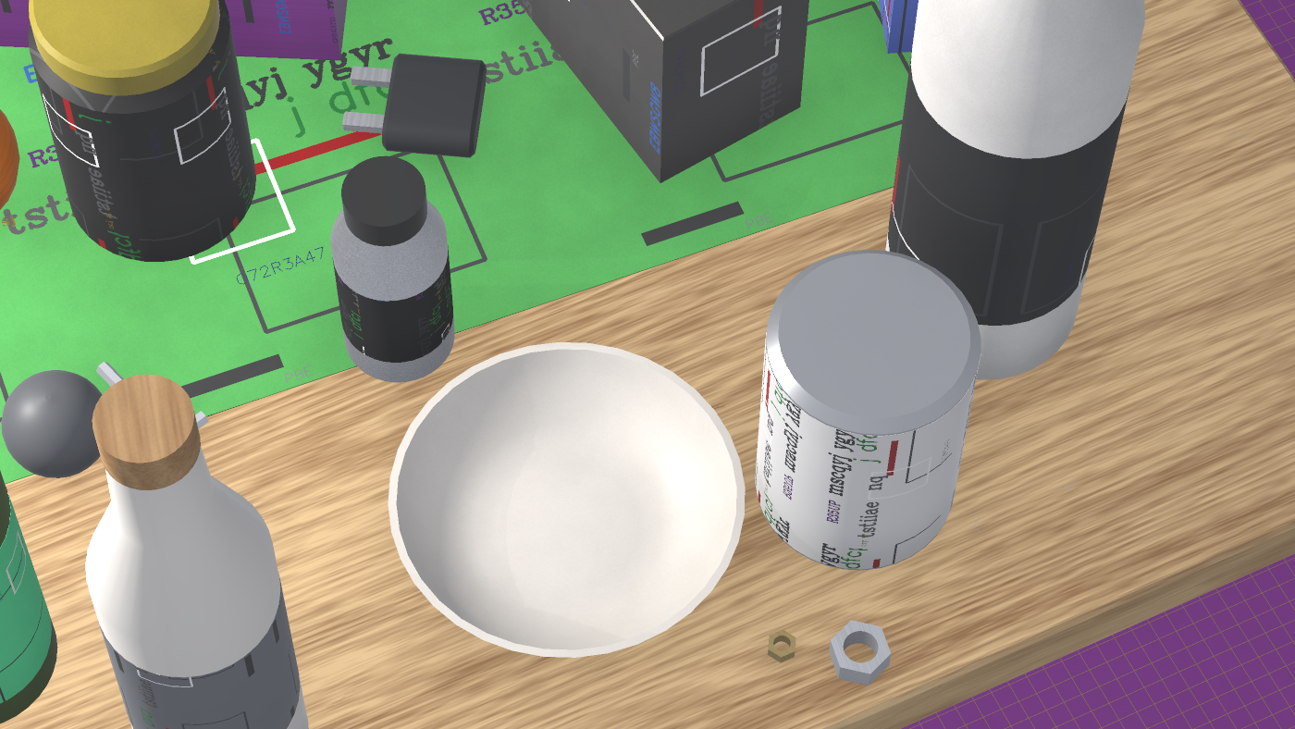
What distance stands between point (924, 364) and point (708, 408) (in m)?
0.113

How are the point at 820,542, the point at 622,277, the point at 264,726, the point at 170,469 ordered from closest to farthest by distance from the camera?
the point at 170,469 → the point at 264,726 → the point at 820,542 → the point at 622,277

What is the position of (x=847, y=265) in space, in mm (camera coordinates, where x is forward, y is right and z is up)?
(1134, 70, 35)

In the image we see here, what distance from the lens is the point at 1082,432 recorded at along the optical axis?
4.028ft

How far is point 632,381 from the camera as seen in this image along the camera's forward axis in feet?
3.982

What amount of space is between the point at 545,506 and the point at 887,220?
18.4 centimetres

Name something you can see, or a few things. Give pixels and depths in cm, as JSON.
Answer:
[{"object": "nut", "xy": [861, 636], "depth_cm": 117.8}, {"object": "ball", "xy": [52, 424], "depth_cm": 118.3}]

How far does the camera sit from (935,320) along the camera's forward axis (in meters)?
1.123

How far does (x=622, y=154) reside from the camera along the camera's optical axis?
4.229ft

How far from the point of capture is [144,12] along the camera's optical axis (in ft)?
3.828

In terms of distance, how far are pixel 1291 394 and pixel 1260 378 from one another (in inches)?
0.52

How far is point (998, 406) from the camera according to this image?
1233 mm

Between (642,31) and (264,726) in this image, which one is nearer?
(264,726)

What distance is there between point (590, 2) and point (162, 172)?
177 mm

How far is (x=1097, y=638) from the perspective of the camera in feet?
3.976

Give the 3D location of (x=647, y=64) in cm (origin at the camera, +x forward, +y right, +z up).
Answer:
(122.6, 0.0, 11.3)

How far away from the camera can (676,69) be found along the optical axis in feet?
4.006

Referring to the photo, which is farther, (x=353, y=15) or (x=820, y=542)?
(x=353, y=15)
